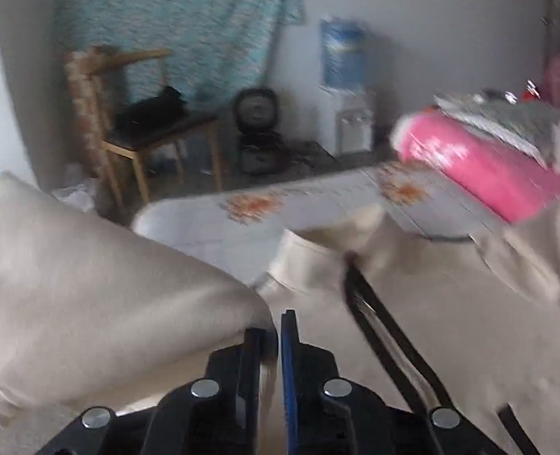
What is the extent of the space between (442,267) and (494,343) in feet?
0.471

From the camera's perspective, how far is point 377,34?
1840mm

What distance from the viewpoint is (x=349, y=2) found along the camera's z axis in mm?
1708

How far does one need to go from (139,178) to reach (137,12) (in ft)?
3.442

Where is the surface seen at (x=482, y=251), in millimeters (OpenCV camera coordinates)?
(292, 32, 443)

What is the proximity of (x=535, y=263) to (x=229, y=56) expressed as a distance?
1.818m

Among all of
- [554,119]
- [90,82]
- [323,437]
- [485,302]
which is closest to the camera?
[323,437]

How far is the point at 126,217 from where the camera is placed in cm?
154.5

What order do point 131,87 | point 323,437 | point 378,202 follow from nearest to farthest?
point 323,437
point 378,202
point 131,87

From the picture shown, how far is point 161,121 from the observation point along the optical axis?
134.4cm

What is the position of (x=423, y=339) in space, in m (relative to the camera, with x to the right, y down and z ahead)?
(0.154, 0.118, 0.339)

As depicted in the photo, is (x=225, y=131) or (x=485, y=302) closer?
(x=485, y=302)

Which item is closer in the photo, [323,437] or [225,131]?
[323,437]

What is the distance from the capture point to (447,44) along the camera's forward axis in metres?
1.937

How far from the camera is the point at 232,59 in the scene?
1.779 meters

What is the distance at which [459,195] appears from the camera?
58.8 centimetres

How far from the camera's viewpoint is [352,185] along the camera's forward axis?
0.658m

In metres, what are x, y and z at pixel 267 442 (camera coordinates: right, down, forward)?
(-0.009, 0.179, 0.252)

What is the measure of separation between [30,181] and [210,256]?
1348 mm

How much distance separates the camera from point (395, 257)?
43.3 cm

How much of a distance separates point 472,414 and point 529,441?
0.071 m

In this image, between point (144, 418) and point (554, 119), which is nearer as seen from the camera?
point (144, 418)

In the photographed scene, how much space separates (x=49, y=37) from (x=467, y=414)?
2.187 m
